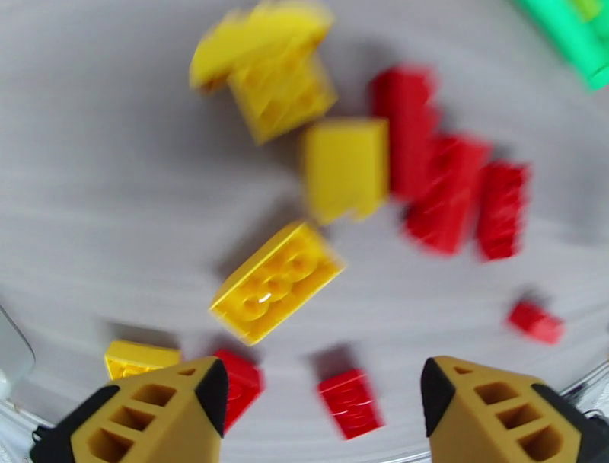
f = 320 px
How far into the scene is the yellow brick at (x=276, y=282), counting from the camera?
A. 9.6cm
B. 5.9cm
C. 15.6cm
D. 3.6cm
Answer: C.
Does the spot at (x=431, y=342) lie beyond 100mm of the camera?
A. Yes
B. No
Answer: A.
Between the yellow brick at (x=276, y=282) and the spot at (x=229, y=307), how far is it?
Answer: 2.7cm
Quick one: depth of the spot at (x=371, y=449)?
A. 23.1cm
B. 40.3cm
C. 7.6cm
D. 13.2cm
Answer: A.
